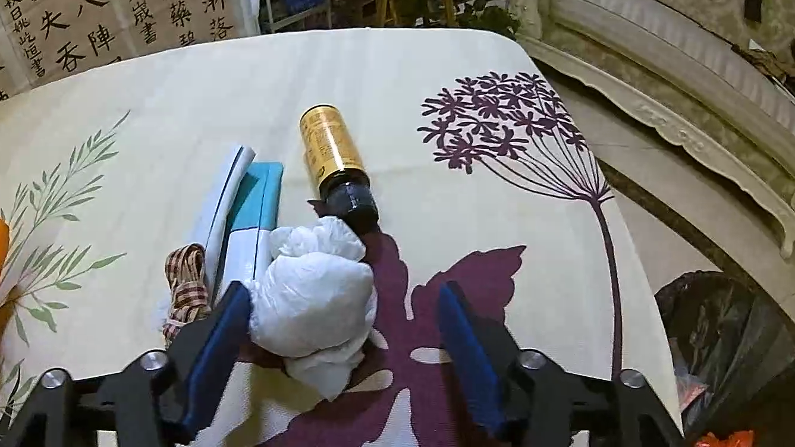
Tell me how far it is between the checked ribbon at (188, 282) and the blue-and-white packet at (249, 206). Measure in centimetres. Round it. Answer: 5 cm
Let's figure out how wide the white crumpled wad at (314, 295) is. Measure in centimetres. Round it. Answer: 4 cm
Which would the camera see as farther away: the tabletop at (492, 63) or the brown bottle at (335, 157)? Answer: the tabletop
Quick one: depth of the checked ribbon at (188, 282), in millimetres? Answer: 127 mm
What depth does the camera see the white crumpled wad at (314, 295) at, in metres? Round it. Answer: 0.10 m
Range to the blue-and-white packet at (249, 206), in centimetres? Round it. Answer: 16 cm
